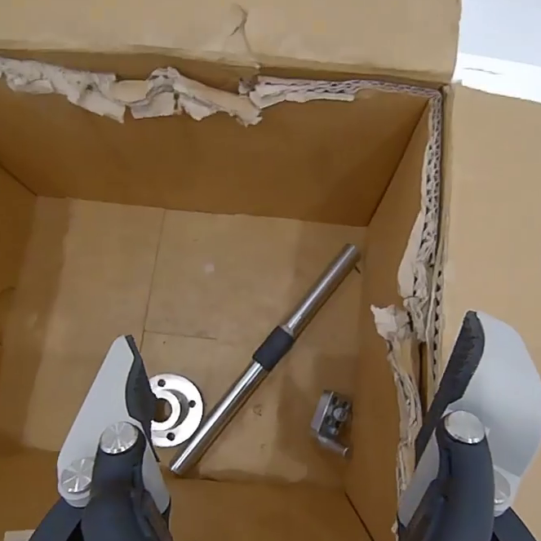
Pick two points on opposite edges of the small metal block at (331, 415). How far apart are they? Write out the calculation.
Real size ≈ 4.5 cm
Opposite edges: (329, 448), (333, 391)
Apparent size = √((333 − 329)² + (448 − 391)²) = 57 px
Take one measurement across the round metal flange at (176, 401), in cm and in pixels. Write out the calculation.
Real size ≈ 5.5 cm
Opposite edges: (176, 373), (178, 445)
Apparent size = √((178 − 176)² + (445 − 373)²) = 72 px
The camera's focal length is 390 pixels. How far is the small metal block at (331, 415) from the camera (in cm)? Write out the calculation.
Depth = focal length × real size ÷ apparent size = 390 × 4.5 ÷ 57 = 30.8 cm
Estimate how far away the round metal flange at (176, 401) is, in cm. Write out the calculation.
Depth = focal length × real size ÷ apparent size = 390 × 5.5 ÷ 72 = 29.8 cm
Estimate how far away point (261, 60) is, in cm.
18.0
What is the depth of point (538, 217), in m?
0.177
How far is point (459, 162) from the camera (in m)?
0.180
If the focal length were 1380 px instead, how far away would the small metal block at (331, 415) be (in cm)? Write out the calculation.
Depth = focal length × real size ÷ apparent size = 1380 × 4.5 ÷ 57 = 108.9 cm
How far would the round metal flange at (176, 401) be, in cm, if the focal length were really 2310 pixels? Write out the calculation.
Depth = focal length × real size ÷ apparent size = 2310 × 5.5 ÷ 72 = 176.5 cm
